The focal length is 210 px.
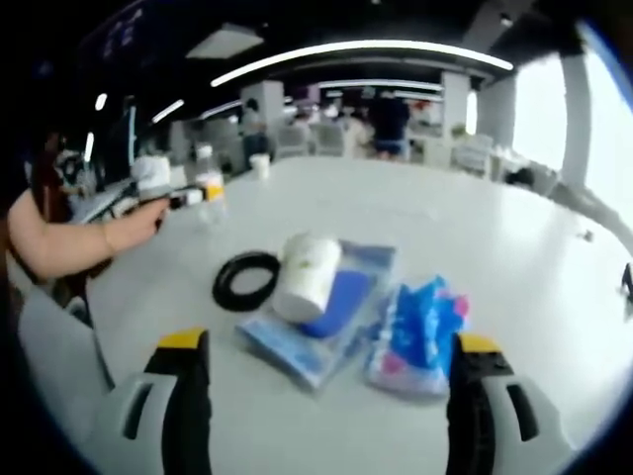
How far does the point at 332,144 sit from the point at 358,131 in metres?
0.42

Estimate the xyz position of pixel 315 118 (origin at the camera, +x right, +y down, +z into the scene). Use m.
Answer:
(-0.178, -2.072, 3.100)

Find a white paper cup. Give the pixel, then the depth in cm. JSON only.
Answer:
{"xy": [307, 275], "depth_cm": 19.8}

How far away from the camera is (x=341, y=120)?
232.5 centimetres

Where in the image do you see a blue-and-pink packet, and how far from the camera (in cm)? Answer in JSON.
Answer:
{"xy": [415, 336], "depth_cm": 18.9}

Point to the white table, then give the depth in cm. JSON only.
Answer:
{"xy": [415, 218], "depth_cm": 43.3}

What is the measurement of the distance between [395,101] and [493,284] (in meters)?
2.36

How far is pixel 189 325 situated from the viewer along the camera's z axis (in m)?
0.22

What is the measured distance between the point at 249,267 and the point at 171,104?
20.269 feet

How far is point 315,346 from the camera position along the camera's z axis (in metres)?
0.20

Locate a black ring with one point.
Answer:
(245, 280)

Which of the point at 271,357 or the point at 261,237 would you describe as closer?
the point at 271,357

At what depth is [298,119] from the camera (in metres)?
2.79

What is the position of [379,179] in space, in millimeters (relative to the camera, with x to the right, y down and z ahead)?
(182, -209, 674)

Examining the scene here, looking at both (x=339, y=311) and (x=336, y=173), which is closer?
(x=339, y=311)

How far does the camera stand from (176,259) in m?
0.34

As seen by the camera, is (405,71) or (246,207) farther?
(405,71)

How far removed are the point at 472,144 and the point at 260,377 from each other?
3274 millimetres

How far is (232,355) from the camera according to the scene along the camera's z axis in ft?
0.62

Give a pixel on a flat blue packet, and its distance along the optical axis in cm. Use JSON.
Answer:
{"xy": [326, 322], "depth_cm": 21.8}

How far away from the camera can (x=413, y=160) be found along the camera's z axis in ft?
9.10

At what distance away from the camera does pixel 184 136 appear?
4122mm
